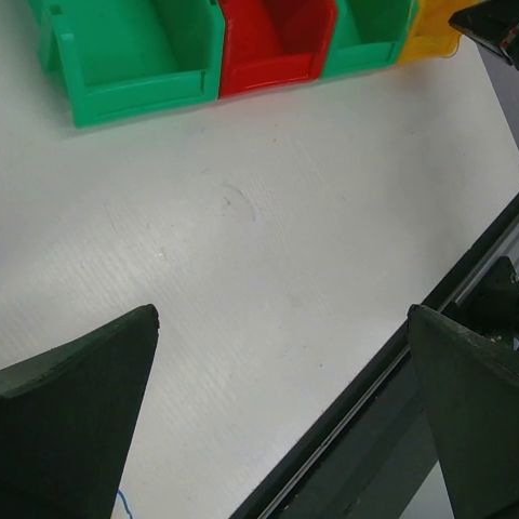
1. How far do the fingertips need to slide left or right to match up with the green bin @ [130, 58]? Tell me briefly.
About 12.9 cm left, I think.
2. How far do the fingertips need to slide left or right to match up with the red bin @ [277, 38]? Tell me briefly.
About 0.8 cm left, I think.
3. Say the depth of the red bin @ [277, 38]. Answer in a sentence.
The depth is 42.8 cm.
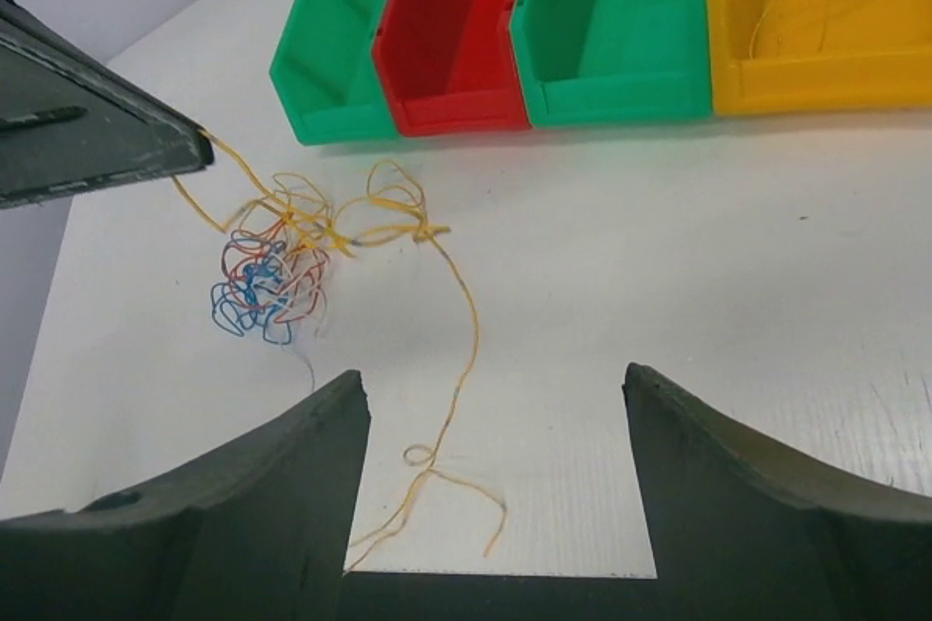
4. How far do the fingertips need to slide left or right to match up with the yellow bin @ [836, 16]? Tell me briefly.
About 19.4 cm right, I think.
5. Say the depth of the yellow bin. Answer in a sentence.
The depth is 34.5 cm.
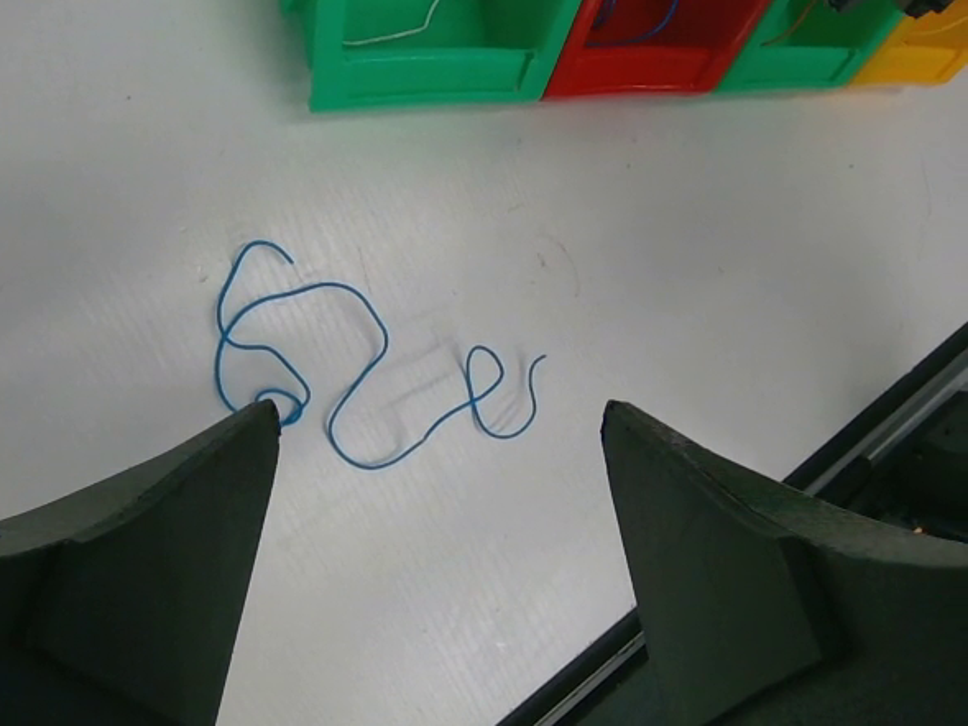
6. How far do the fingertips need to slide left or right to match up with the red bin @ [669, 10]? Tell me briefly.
About 13.4 cm right, I think.
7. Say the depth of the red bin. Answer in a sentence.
The depth is 38.0 cm.
